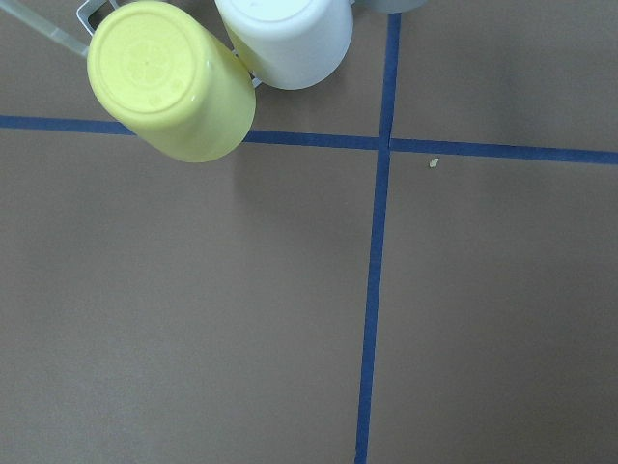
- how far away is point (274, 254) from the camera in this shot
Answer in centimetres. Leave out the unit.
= 36.0
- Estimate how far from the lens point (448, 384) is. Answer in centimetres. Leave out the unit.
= 36.2
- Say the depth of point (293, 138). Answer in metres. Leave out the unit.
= 0.352
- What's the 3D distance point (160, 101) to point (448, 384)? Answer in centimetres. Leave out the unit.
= 30.1
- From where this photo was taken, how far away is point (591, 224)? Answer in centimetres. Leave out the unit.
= 34.7
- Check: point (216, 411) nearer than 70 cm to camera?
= yes
